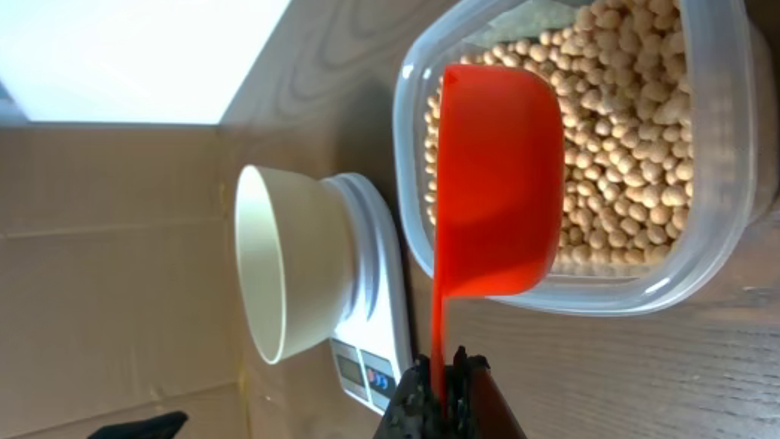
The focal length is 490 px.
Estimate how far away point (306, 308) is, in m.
0.36
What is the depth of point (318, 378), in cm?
63.8
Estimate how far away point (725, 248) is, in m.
0.12
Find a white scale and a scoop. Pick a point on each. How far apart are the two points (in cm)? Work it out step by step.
White scale: at (369, 339), depth ~ 42.5 cm
Scoop: at (501, 120), depth ~ 10.8 cm
Offset across the image ~ 13.9 cm
Depth offset = 42.5 - 10.8 = 31.7 cm
Total distance = sqrt(offset across the image**2 + depth offset**2) = sqrt(13.9**2 + 31.7**2) = 34.6 cm
